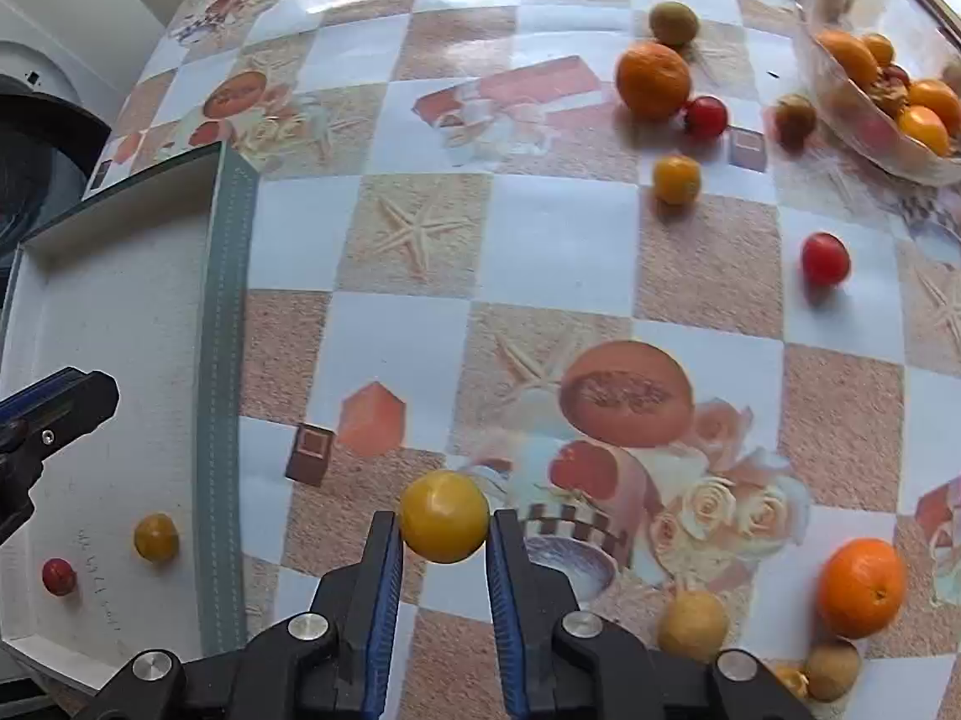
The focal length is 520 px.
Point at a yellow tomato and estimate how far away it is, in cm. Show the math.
Position in the image: (443, 514)
Opposite edges: (437, 563), (449, 470)
Size in pixels = sqrt((449 - 437)**2 + (563 - 470)**2) = 94 px
Real size ~ 2.1 cm
Depth = focal length * real size / size in pixels = 520 * 2.1 / 94 = 11.6 cm
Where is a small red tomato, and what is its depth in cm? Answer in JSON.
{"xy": [57, 575], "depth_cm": 22.9}
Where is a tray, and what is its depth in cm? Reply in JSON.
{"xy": [118, 330], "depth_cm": 26.5}
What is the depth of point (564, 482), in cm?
19.2
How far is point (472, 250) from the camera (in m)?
0.217
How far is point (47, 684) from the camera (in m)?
0.249
